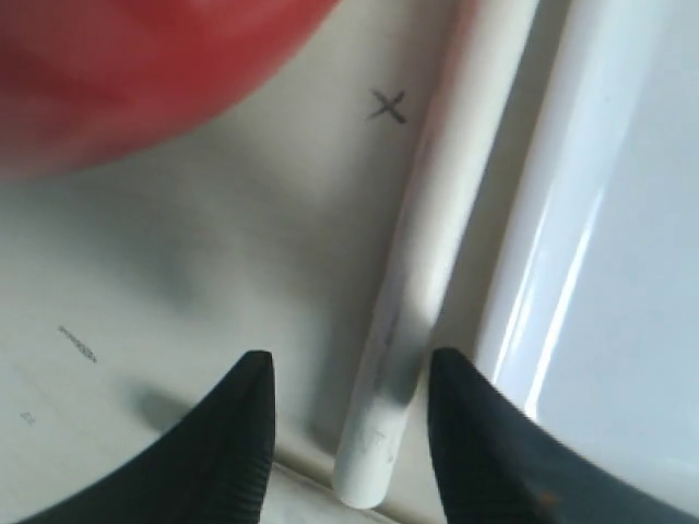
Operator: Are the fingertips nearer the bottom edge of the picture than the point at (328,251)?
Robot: yes
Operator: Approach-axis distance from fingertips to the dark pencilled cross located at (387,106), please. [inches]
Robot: roughly 0.9 in
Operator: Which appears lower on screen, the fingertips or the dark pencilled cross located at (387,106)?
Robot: the fingertips
